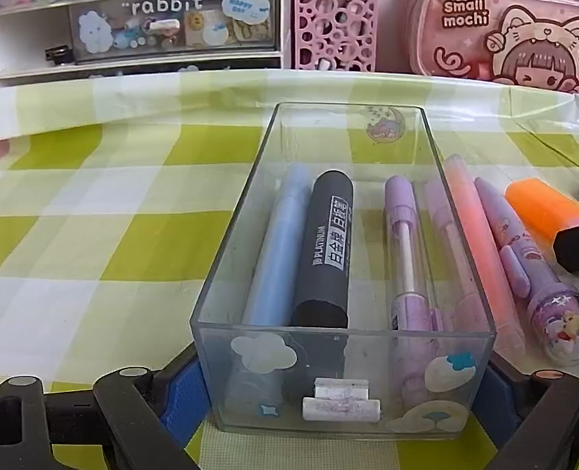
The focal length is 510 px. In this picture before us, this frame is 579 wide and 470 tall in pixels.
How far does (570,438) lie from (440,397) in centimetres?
5.1

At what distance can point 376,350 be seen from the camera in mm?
111

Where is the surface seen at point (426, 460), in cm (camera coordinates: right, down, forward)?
(3.7, 6.3, 12.9)

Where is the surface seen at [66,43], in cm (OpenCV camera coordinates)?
(-17.9, -14.9, 35.8)

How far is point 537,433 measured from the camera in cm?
7.1

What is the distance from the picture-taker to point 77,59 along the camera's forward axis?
32.6 cm

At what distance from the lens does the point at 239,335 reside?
0.112m

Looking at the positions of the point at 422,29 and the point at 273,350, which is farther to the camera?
the point at 422,29

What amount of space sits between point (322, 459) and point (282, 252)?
3.09 inches

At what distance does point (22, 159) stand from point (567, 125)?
1.288 ft

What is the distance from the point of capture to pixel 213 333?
11.2 cm

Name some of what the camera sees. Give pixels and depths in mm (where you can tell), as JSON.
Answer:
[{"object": "black marker", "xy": [325, 249], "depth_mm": 182}, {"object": "clear plastic box", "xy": [346, 125]}, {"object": "blue pen", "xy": [277, 249], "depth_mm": 187}]

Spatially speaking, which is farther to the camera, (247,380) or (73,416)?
(247,380)

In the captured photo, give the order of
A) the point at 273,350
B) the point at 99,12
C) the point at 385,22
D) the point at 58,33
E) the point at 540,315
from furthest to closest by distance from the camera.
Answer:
the point at 385,22 > the point at 58,33 > the point at 99,12 > the point at 540,315 > the point at 273,350

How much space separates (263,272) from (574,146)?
0.845 ft

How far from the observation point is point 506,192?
24.3 centimetres

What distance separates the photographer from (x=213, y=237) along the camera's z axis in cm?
22.9

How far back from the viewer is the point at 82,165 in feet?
0.991
